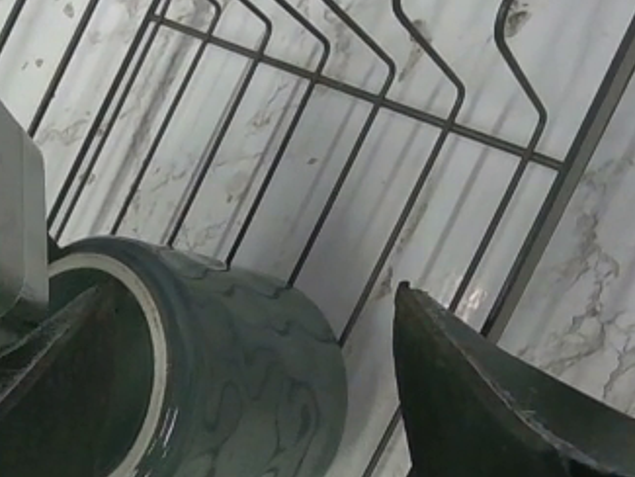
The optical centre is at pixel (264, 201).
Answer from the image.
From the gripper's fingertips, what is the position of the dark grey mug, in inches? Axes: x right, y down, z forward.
-0.3, 1.6, 2.5
